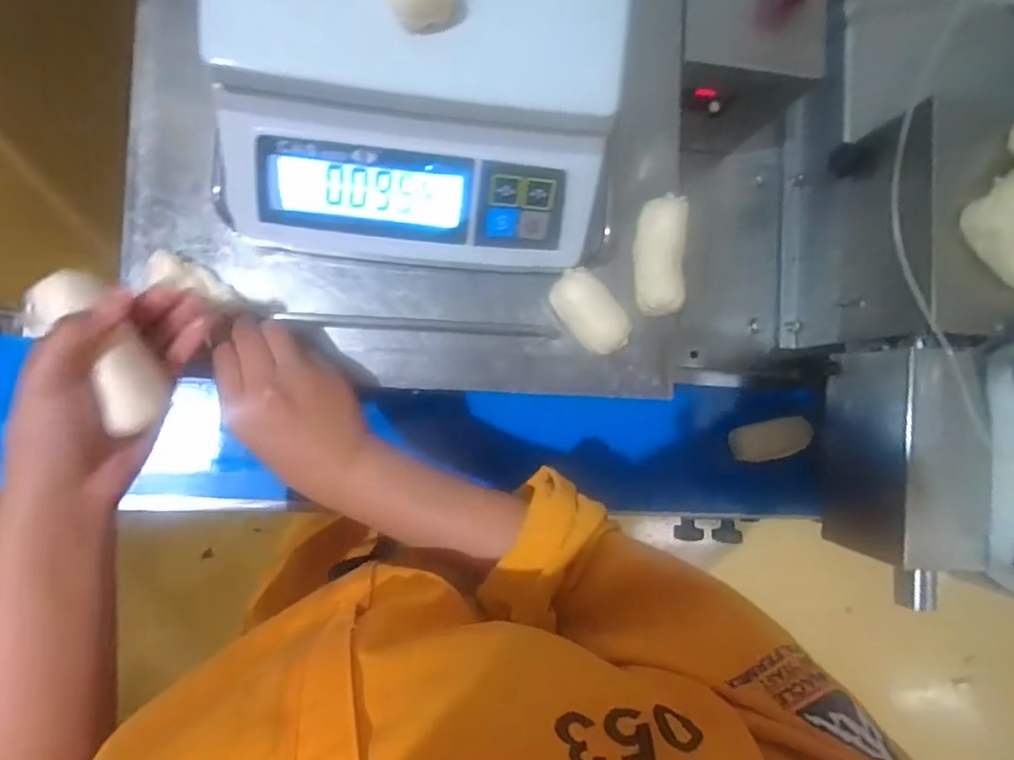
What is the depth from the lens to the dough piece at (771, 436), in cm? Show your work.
Opposite edges: (729, 449), (814, 431)
Actual span across the view ≈ 10.1 cm
Apparent span = √((814 − 729)² + (449 − 431)²) = 87 px
Focal length ≈ 560 px
Depth = focal length × actual span ÷ apparent span = 560 × 10.1 ÷ 87 = 65.0 cm
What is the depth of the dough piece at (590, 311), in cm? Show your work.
Opposite edges: (562, 274), (621, 348)
Actual span across the view ≈ 7.3 cm
Apparent span = √((621 − 562)² + (348 − 274)²) = 95 px
Depth = focal length × actual span ÷ apparent span = 560 × 7.3 ÷ 95 = 43.0 cm
